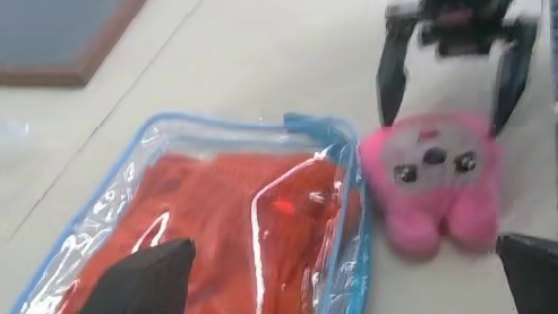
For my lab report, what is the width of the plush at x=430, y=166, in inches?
Something like 3.2 in.
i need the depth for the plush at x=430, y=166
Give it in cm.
It's 29.2 cm away.
